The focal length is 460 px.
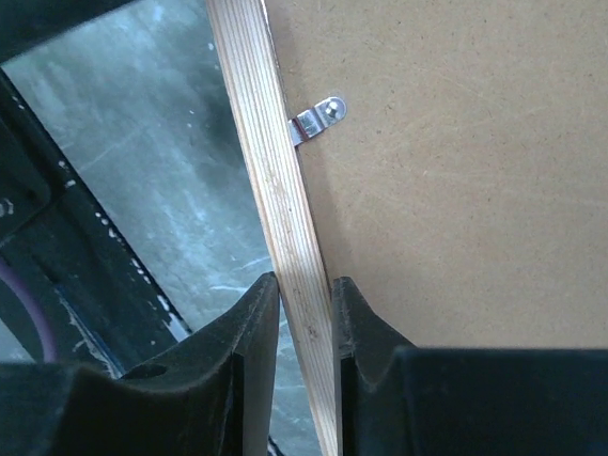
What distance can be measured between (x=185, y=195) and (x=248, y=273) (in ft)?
0.19

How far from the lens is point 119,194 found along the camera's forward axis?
28.8cm

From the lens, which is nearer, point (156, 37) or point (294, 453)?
point (156, 37)

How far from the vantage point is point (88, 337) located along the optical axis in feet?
1.04

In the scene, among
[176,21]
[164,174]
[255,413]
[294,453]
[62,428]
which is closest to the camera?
[62,428]

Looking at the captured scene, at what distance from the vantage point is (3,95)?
0.29 meters

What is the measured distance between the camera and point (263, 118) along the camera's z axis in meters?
0.14

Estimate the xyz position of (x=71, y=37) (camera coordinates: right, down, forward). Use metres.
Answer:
(-0.133, -0.109, 0.269)

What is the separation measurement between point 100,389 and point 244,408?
4.6 centimetres

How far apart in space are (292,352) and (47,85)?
21.7 centimetres

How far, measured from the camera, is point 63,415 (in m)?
0.03

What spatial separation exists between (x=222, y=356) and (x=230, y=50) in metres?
0.09

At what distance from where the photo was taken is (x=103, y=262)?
0.30 metres

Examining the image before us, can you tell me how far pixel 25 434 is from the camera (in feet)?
0.10

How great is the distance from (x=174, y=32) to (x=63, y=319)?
20.1 cm

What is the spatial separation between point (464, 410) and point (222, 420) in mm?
43

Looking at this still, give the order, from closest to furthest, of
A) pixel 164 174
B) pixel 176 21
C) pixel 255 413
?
1. pixel 255 413
2. pixel 176 21
3. pixel 164 174

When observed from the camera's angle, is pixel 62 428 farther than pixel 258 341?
No

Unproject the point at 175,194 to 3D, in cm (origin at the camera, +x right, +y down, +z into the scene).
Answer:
(-7.6, -2.0, 27.9)

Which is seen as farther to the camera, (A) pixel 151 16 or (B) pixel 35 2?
(A) pixel 151 16

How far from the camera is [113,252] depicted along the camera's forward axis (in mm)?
299

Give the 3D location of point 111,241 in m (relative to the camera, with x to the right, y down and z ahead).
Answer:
(-0.121, 0.009, 0.297)

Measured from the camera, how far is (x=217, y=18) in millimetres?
132
